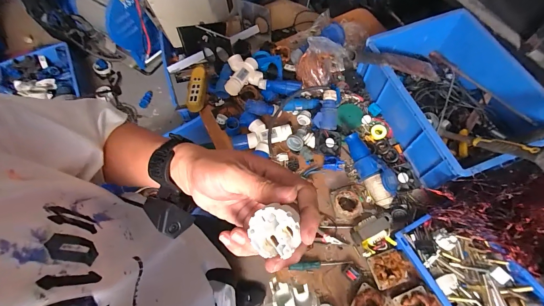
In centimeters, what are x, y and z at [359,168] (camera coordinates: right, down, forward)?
(25.8, 4.5, 82.0)

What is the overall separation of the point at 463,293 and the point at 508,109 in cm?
55.0

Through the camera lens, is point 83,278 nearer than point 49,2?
Yes

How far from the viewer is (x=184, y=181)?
0.278m

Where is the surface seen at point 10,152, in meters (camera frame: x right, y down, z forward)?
(-0.237, 0.000, 0.253)

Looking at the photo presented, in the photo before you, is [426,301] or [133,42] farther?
[133,42]

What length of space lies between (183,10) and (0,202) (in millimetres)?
1378

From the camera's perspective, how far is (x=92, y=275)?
249mm

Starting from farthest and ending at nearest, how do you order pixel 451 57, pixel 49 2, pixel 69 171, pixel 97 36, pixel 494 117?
pixel 97 36 → pixel 49 2 → pixel 451 57 → pixel 494 117 → pixel 69 171

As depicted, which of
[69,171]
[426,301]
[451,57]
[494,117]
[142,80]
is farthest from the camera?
[142,80]

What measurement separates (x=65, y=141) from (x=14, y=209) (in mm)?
102

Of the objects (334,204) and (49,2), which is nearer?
(334,204)

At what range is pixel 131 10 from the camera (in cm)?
157.5

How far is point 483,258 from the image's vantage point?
0.679 m

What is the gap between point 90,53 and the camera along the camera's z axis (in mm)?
1921

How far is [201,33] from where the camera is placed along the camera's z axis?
1.437m

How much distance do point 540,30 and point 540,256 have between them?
1.911 feet

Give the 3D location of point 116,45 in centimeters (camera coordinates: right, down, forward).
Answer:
(-98.1, -68.2, 176.6)

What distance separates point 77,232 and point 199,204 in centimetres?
11.4

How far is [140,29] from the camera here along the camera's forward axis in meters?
1.680

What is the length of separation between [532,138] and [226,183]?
807mm

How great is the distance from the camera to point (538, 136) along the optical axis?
668 mm

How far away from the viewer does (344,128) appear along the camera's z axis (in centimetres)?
91.0
